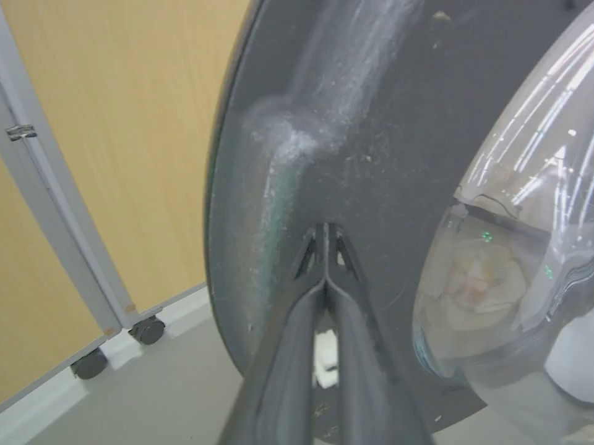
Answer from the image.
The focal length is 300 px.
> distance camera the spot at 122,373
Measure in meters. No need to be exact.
About 0.71 meters
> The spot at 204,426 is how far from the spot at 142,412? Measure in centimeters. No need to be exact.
About 14 centimeters
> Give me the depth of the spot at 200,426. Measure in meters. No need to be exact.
About 0.59 meters
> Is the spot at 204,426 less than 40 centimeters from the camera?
No
